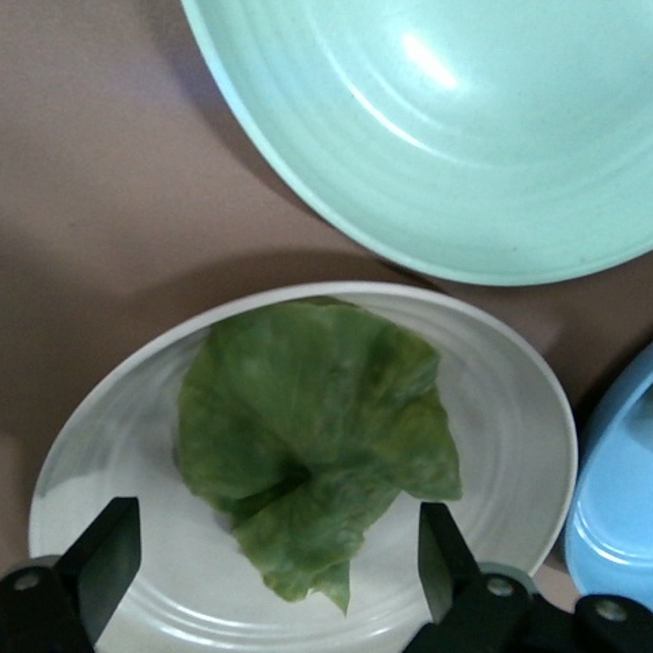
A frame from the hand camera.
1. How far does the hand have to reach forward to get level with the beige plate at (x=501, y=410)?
4 centimetres
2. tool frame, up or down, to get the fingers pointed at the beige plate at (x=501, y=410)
up
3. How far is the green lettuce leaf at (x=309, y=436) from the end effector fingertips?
3 centimetres
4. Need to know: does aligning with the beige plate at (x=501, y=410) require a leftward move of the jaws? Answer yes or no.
no
